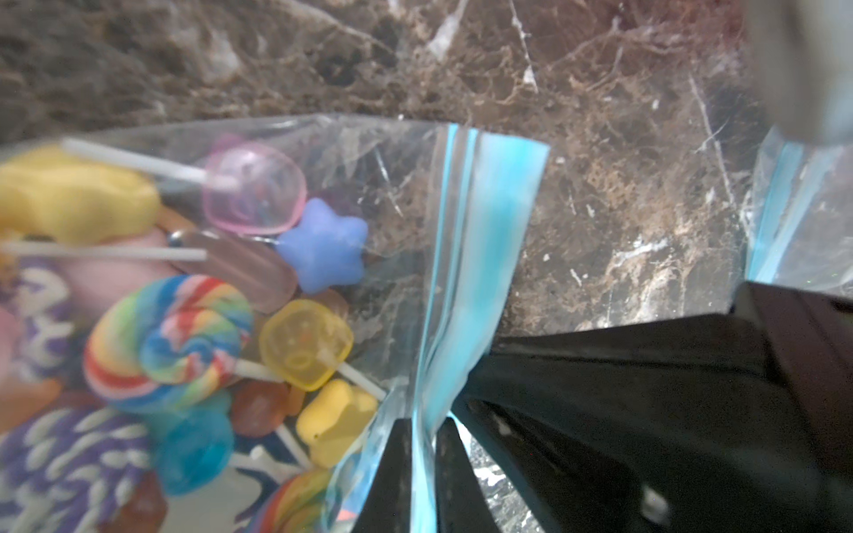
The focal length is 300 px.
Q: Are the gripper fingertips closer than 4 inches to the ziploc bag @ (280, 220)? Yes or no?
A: Yes
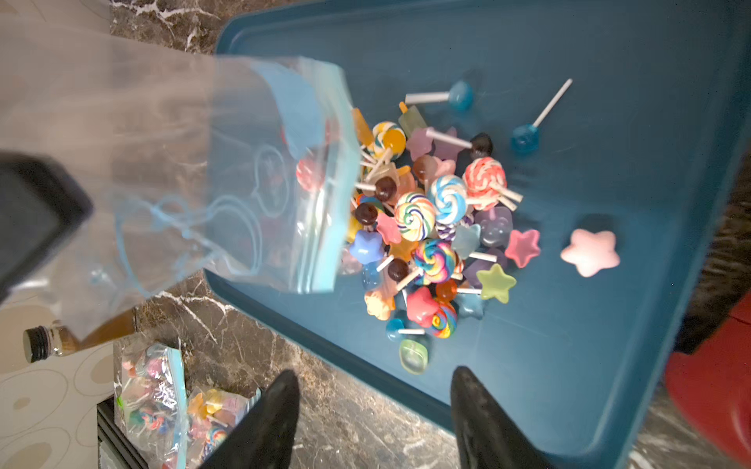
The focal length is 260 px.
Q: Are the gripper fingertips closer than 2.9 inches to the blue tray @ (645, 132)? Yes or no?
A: No
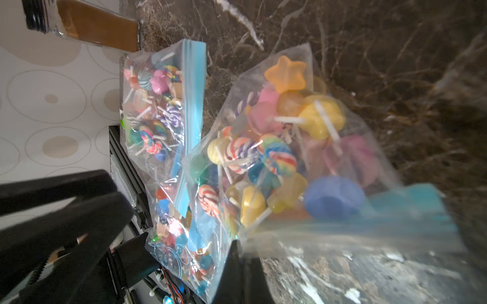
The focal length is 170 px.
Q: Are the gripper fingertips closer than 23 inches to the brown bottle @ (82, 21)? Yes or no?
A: Yes
